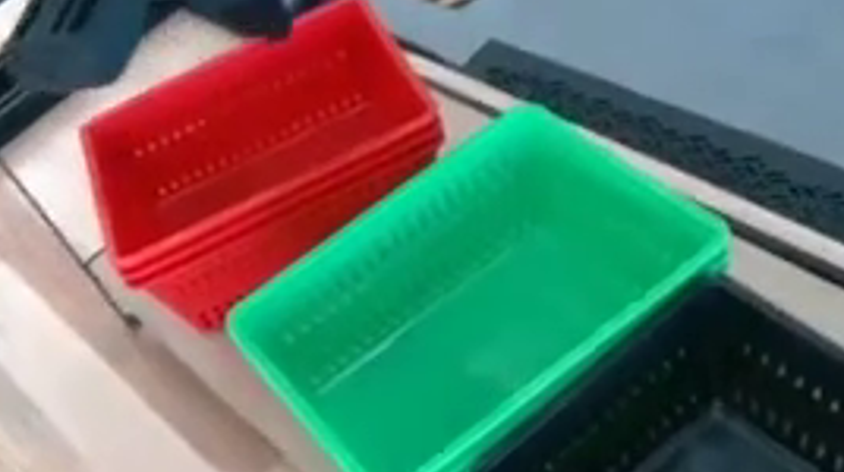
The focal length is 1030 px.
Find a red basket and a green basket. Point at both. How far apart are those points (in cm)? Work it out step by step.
Red basket: at (291, 127), depth: about 51.7 cm
Green basket: at (417, 335), depth: about 45.1 cm
Gap in the image plane: about 12.3 cm
Depth gap = 51.7 - 45.1 = 6.6 cm
Total distance = sqrt(gap in the image plane^2 + depth gap^2) = sqrt(12.3^2 + 6.6^2) = 14.0 cm
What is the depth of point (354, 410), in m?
0.44
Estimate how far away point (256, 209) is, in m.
0.43
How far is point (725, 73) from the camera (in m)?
1.77
